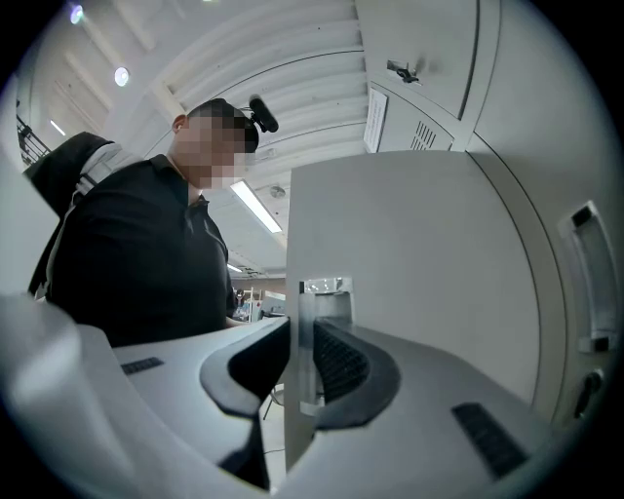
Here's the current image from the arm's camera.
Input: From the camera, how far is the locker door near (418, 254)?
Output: 3.9 inches
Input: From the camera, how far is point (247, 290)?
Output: 186.3 inches
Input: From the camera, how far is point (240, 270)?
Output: 183.2 inches
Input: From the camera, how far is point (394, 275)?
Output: 4.1 inches
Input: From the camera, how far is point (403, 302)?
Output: 3.9 inches
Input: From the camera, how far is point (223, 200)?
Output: 88.0 inches
